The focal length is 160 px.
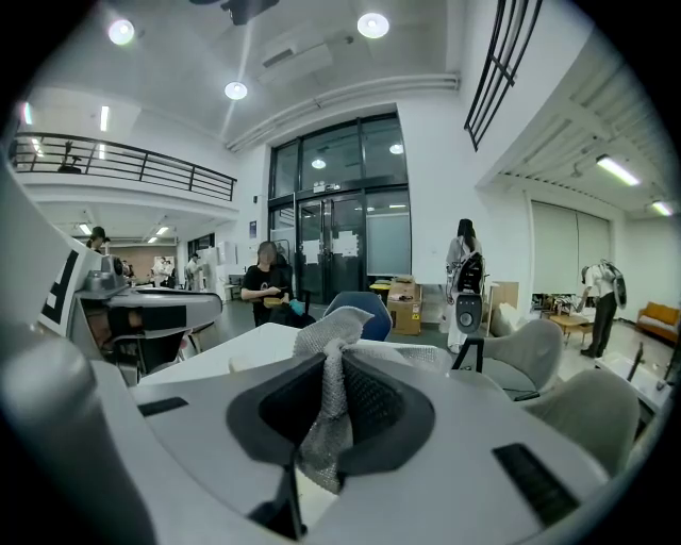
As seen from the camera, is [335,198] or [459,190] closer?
[459,190]

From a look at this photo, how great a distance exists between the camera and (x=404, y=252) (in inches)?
115.21

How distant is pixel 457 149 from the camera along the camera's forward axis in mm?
2021

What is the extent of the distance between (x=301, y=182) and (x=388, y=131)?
2.34 metres

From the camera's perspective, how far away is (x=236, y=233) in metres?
3.97

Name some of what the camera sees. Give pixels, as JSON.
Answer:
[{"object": "cloth", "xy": [330, 350]}]

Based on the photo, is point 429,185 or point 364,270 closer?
point 429,185

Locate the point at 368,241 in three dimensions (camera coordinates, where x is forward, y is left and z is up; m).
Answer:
(3.165, -0.640, 0.685)

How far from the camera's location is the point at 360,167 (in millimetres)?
3013

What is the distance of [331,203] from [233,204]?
9.009 feet

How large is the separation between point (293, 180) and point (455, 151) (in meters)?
3.62

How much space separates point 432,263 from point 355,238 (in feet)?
5.05

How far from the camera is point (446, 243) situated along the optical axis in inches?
92.52

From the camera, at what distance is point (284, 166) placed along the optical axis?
3727mm

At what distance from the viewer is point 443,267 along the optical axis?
2.40 metres

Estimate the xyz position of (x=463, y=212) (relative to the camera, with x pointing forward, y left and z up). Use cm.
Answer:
(216.9, -211.1, 104.8)

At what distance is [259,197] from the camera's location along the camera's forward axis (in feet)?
11.80

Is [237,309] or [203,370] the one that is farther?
[237,309]
